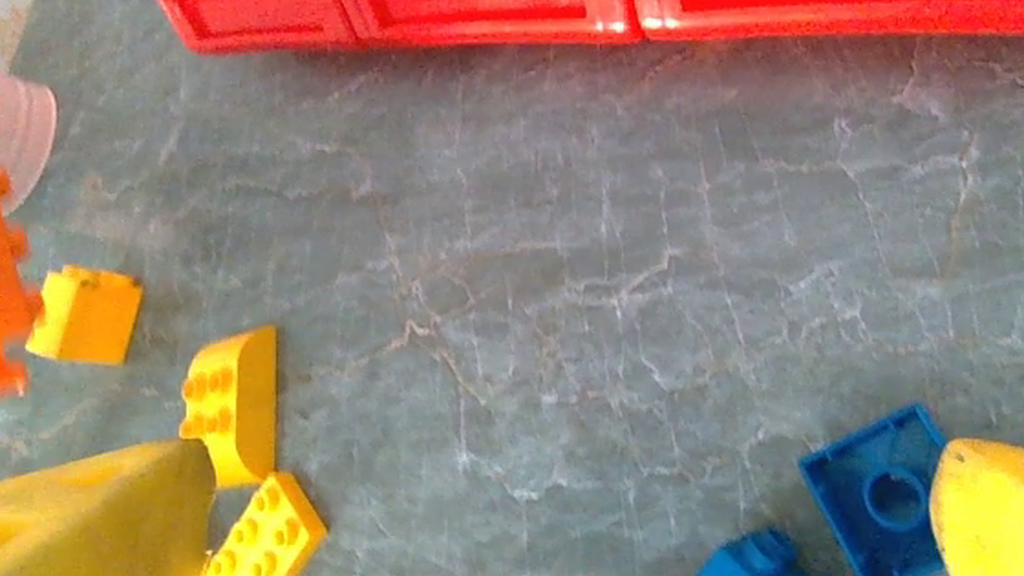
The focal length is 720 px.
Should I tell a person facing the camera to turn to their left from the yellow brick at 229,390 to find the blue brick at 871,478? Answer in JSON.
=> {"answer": "yes"}
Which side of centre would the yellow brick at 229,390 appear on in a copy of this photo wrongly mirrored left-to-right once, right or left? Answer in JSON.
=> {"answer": "right"}
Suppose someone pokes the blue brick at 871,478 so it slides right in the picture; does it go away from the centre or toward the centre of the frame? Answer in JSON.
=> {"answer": "away from the centre"}
